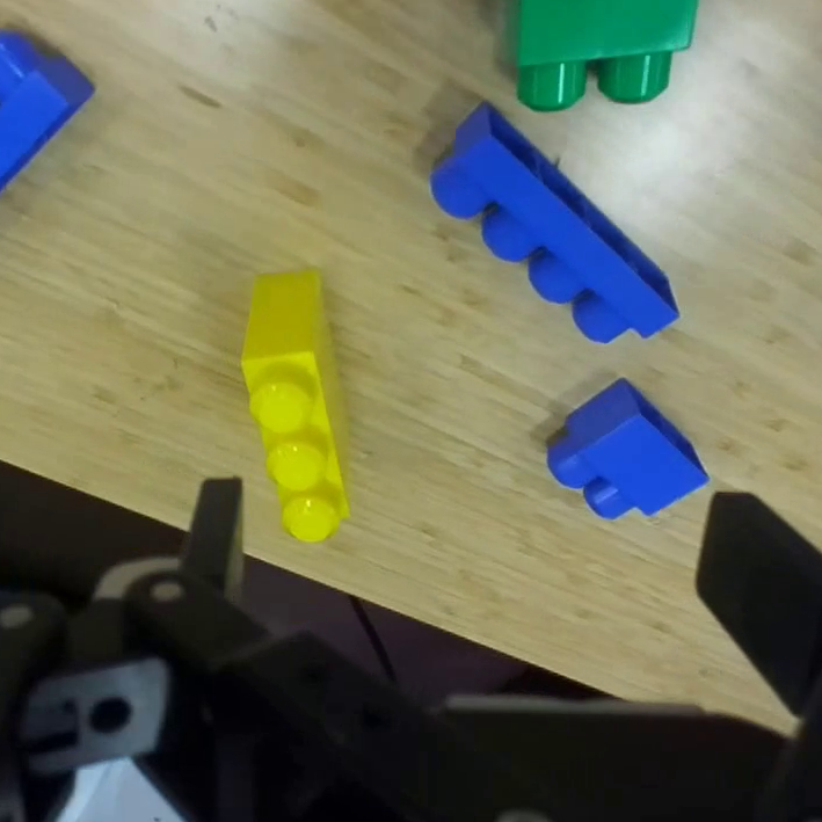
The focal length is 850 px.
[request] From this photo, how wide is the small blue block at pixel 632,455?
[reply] 7.0 cm
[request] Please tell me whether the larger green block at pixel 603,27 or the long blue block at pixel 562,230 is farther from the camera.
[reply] the long blue block
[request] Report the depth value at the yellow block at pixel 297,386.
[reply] 34.1 cm
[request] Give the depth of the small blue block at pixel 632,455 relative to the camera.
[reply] 42.9 cm
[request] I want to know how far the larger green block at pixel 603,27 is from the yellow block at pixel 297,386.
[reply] 17.4 cm
